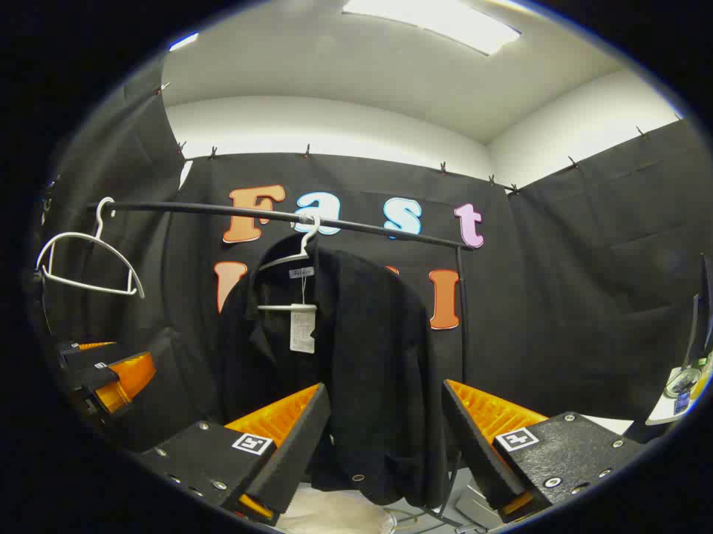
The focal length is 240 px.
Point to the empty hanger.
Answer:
[88,259]

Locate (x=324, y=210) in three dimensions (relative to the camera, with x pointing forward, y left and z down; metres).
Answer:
(1.111, 0.155, -0.310)

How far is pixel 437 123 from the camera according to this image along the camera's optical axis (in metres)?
2.169

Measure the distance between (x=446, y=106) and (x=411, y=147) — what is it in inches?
31.07

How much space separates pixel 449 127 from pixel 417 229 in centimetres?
210.3

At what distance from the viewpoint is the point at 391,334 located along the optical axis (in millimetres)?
344

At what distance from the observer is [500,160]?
2110 mm

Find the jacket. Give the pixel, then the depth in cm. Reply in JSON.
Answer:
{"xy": [363, 356], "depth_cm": 33.2}

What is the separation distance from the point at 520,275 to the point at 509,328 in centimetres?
38.9

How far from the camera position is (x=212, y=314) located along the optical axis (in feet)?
3.032

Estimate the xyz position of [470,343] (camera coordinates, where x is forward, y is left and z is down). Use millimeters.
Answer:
(1053, -575, 442)

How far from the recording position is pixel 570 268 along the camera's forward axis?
3.142 ft

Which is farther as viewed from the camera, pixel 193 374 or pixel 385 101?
pixel 385 101

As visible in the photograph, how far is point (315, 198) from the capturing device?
3.662ft

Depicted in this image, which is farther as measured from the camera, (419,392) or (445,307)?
(445,307)

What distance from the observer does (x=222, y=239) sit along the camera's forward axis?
0.986 meters

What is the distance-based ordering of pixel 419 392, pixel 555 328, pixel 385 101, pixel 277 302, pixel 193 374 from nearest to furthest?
pixel 419 392 < pixel 277 302 < pixel 193 374 < pixel 555 328 < pixel 385 101

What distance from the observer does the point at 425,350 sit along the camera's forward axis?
0.323 m

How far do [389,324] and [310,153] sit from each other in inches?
48.54
